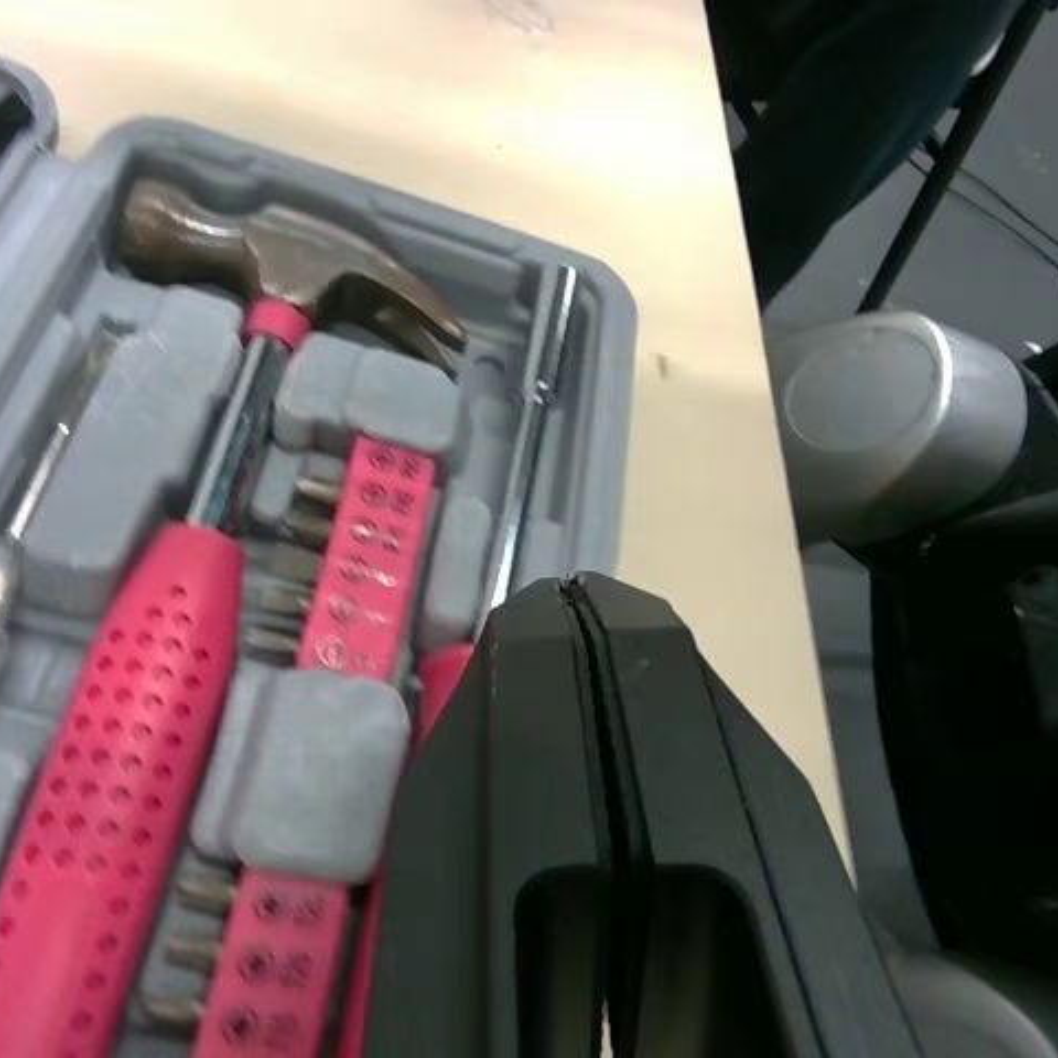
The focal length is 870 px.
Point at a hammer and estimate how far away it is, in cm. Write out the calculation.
Position in the image: (281, 254)
Opposite edges: (120, 240), (450, 308)
Size in pixels = sqrt((450 - 120)**2 + (308 - 240)**2) = 337 px
Real size ~ 6.4 cm
Distance from the camera = focal length * real size / size in pixels = 870 * 6.4 / 337 = 16.5 cm
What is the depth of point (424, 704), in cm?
13.6
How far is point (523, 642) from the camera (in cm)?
7.4
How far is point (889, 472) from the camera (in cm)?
30.7
